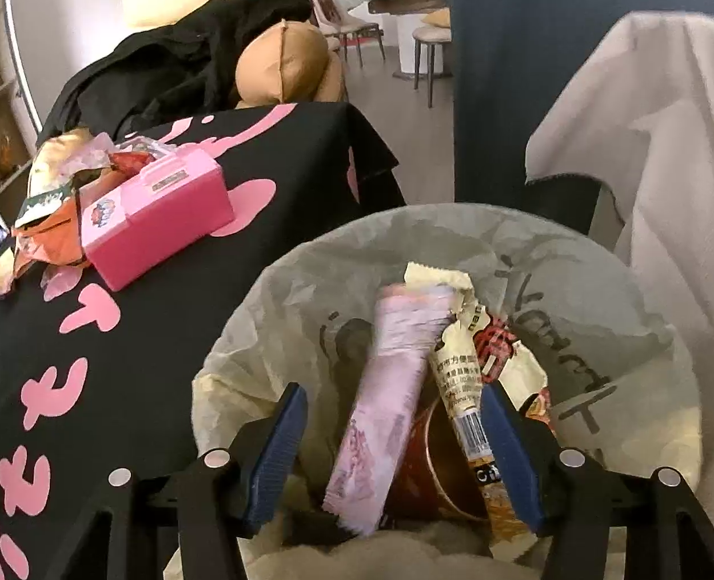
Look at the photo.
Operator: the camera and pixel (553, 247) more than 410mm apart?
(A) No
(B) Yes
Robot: A
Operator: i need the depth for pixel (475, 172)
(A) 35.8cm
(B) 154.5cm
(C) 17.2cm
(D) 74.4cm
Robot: A
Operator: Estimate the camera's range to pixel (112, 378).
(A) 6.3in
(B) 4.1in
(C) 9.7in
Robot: A
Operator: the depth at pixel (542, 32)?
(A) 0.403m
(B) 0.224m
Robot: B
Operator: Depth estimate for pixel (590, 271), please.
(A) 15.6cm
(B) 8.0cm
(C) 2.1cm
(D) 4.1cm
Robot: A
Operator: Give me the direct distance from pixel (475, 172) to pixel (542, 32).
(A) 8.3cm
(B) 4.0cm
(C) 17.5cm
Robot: C
